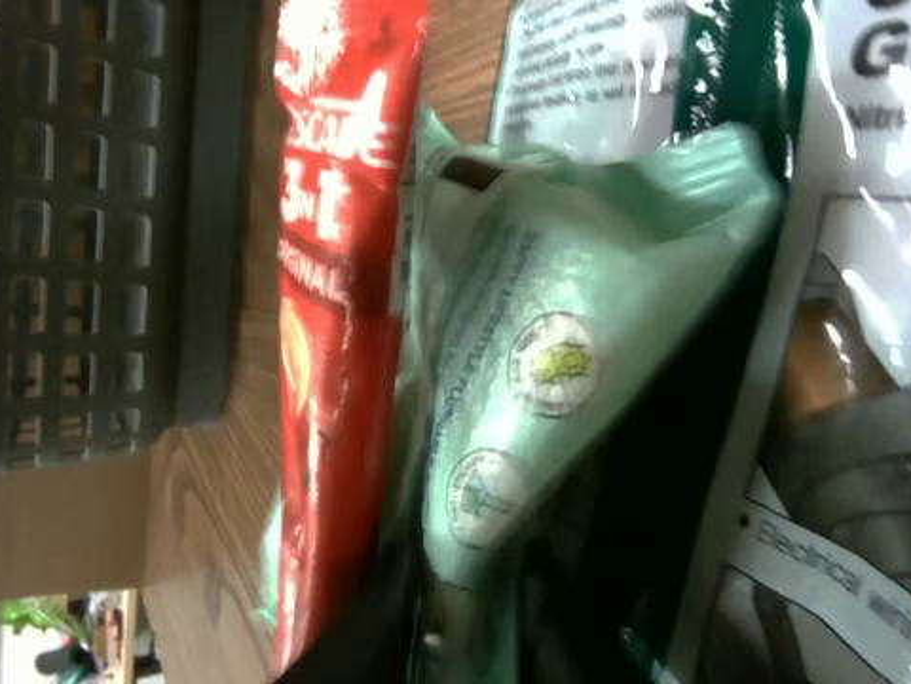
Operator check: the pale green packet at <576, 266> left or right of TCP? right
